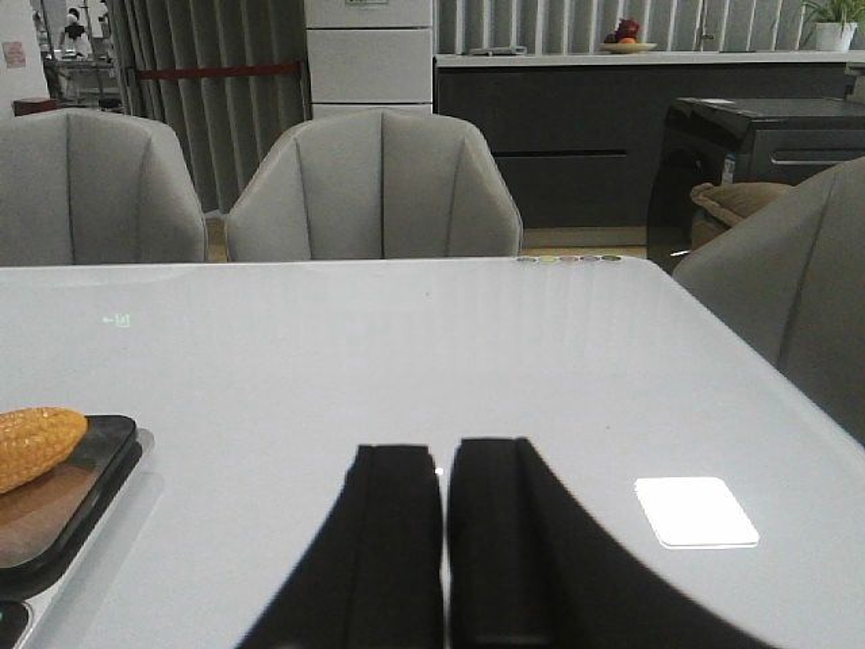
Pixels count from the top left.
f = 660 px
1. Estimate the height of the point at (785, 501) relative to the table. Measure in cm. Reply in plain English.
The point at (785, 501) is 0.0 cm above the table.
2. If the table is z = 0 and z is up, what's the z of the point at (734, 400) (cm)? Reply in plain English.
Measured up from the table, the point at (734, 400) is at 0.0 cm.
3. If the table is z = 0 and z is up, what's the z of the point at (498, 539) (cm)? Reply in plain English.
Relative to the table, the height of the point at (498, 539) is 20.7 cm.
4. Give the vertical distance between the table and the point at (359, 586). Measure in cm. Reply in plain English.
Measured up from the table, the point at (359, 586) is at 21.2 cm.
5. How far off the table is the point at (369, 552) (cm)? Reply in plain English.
Measured up from the table, the point at (369, 552) is at 21.1 cm.
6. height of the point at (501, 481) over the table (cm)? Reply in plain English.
The point at (501, 481) is 20.6 cm above the table.
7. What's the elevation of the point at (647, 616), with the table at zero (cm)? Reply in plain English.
The point at (647, 616) is 21.6 cm above the table.
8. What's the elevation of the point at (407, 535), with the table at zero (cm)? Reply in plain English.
Relative to the table, the height of the point at (407, 535) is 20.9 cm.
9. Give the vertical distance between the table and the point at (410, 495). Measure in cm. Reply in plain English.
The point at (410, 495) is 20.7 cm above the table.
